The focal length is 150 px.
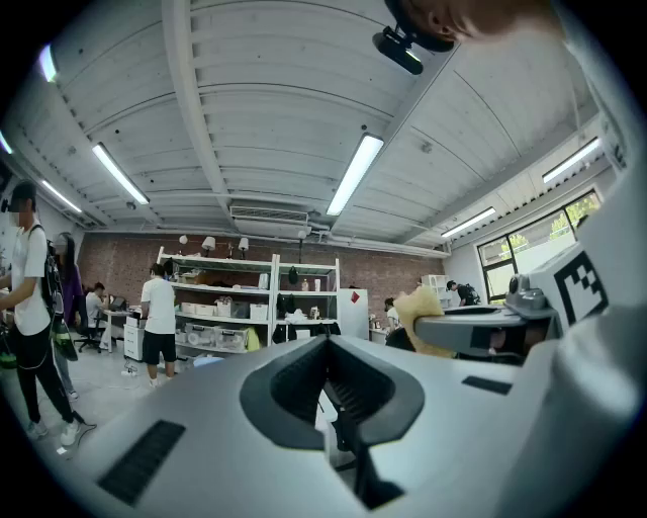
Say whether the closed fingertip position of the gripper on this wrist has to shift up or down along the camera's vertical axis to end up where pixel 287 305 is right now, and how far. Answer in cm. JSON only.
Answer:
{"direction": "down", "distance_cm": 59.8}

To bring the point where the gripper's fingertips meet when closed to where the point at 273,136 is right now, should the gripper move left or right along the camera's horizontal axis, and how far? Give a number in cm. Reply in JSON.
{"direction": "left", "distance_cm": 52.7}

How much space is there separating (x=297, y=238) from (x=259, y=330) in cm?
183.5

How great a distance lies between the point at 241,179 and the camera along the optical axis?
186.3cm

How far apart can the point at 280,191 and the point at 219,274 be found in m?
1.84

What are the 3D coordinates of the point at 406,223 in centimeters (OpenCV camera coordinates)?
(167.9, -70.4, 275.7)

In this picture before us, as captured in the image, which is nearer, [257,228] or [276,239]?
[257,228]

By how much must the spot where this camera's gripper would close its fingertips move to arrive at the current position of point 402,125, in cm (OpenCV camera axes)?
(69.0, -120.6, 86.7)

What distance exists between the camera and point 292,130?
4.159 feet

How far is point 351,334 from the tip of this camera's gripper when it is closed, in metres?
2.39

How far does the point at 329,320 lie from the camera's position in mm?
2149

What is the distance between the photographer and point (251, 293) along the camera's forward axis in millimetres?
2470

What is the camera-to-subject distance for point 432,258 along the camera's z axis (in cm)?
392.8

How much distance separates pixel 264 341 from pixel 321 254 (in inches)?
77.27

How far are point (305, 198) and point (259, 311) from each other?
1838 millimetres

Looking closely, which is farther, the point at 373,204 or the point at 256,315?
the point at 373,204

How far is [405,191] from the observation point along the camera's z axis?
2.08 m

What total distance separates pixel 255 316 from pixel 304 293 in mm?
770

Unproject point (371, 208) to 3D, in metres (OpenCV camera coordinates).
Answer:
(0.877, -0.887, 2.574)

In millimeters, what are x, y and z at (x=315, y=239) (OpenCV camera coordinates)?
(-135, -393, 3085)

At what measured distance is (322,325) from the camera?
2076 mm

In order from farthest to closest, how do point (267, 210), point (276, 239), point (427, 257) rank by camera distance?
point (427, 257), point (276, 239), point (267, 210)

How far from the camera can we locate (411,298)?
163mm

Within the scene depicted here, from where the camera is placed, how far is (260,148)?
1.44m

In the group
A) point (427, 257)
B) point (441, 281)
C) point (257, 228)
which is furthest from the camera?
point (427, 257)

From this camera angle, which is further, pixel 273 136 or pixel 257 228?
pixel 257 228

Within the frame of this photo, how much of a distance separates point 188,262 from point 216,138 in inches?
73.96
